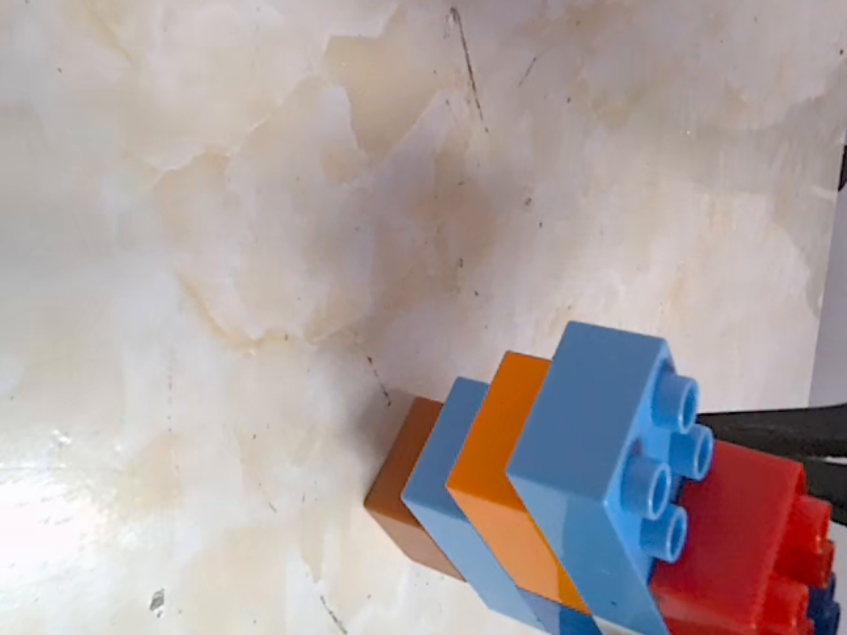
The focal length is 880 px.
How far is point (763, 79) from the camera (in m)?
0.443
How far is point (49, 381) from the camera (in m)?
0.140
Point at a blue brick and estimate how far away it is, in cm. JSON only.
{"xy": [615, 446], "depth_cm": 14.5}
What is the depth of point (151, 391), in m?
0.157
